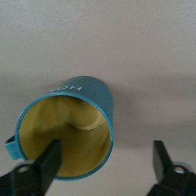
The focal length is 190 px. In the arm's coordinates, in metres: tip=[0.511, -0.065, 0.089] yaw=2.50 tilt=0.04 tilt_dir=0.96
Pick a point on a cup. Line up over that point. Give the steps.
Cup: at (68, 129)
Going straight down, the gripper lands at: (109, 142)
Offset right in the picture ~ -0.058 m
Offset up in the picture ~ -0.021 m (measured parallel to the ground, though from here the point appears above the landing spot)
Picture right, in the arm's axes = (cos(yaw), sin(yaw)) = (cos(2.50), sin(2.50)) = (-0.801, 0.598)
Picture up, in the arm's axes = (-sin(yaw), cos(yaw)) = (-0.598, -0.801)
Move = offset right * picture right + offset up * picture up = -0.058 * (-0.801, 0.598) + (-0.021) * (-0.598, -0.801) = (0.059, -0.018) m
Goal = tip + move = (0.511, -0.065) + (0.059, -0.018) = (0.570, -0.083) m
Distance to move = sqrt(0.059**2 + (-0.018)**2) = 0.062 m
Lined up already (within 0.02 m)? 0.062 >= 0.02, so no
